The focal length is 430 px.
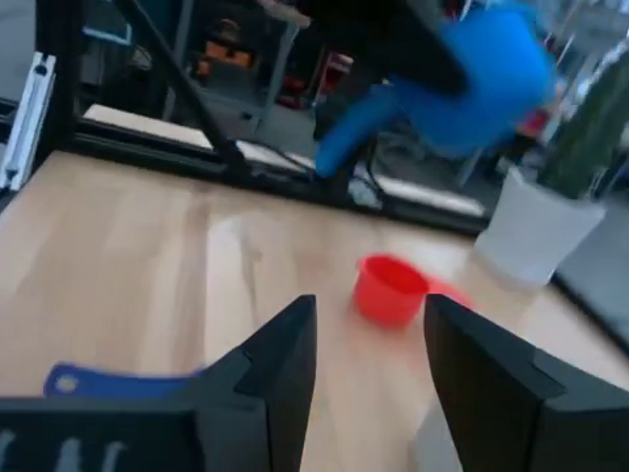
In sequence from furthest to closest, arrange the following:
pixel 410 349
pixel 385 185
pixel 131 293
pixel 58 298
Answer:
1. pixel 385 185
2. pixel 410 349
3. pixel 131 293
4. pixel 58 298

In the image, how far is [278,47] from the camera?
303.8 cm

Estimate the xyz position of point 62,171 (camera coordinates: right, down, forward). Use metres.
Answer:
(-0.280, -0.072, 0.478)

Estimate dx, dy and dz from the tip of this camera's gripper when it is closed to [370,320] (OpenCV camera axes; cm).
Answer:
(4.2, 6.6, 31.6)

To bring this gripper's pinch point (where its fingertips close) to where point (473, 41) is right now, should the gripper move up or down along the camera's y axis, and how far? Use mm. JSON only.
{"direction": "up", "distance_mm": 111}

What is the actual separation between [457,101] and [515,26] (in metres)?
0.044

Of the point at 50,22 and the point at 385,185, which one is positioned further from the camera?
the point at 385,185

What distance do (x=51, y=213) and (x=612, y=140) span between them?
663 mm

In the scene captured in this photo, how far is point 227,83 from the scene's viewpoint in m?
3.128

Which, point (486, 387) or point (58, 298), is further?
point (58, 298)

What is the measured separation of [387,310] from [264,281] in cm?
12.5

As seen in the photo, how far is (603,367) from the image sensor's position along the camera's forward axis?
0.489m

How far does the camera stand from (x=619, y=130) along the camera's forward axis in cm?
53.5

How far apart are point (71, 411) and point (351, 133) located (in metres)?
0.221

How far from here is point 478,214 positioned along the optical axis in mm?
762

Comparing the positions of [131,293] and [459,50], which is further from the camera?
[131,293]

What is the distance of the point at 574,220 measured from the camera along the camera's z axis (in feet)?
1.794

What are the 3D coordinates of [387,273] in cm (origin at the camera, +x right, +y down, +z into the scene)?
(7.7, 3.9, 44.5)

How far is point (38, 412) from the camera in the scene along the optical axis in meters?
0.036

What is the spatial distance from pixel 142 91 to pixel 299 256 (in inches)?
94.62

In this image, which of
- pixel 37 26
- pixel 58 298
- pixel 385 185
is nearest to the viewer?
pixel 58 298

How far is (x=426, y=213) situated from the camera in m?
0.681

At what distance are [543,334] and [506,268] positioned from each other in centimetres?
12.1

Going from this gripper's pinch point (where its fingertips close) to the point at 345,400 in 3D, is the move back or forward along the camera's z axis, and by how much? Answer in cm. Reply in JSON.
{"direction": "forward", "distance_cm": 22.0}

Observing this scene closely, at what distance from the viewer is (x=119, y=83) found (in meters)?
2.461

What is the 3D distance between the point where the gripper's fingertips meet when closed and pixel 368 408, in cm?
25.1

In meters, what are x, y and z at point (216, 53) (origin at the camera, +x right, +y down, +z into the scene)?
(-0.717, -1.348, 3.152)
